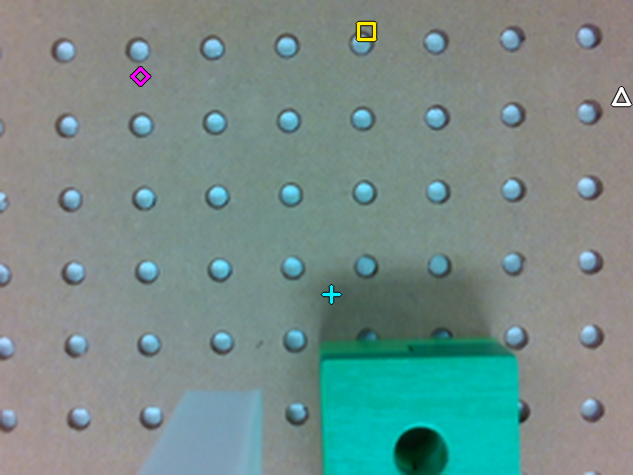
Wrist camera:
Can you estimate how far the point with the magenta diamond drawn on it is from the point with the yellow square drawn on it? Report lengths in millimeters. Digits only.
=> 78
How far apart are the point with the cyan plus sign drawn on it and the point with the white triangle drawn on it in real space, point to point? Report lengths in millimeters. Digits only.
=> 118
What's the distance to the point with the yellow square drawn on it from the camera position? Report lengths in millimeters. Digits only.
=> 258
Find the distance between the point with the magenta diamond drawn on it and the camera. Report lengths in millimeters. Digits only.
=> 259
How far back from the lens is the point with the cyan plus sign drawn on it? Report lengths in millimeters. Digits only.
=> 264
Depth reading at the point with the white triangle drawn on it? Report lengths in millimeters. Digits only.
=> 260
